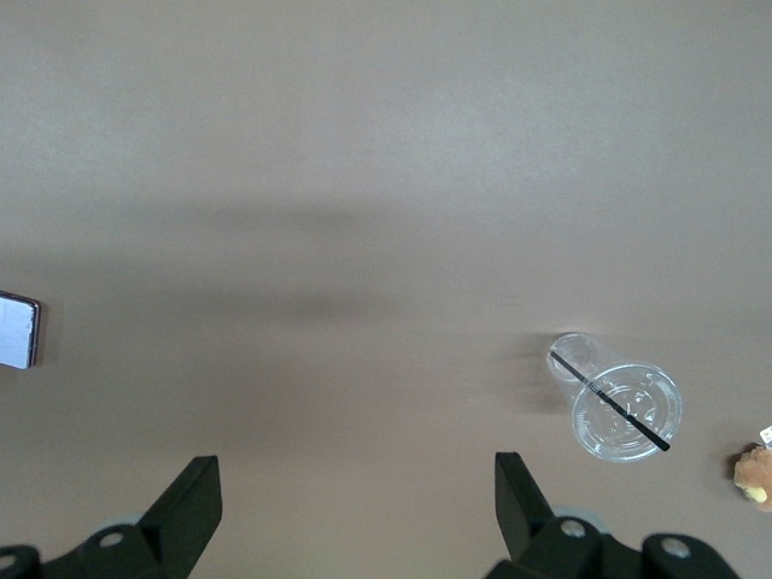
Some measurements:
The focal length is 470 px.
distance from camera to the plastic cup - 16.2 inches
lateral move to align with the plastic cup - right by 9.3 inches
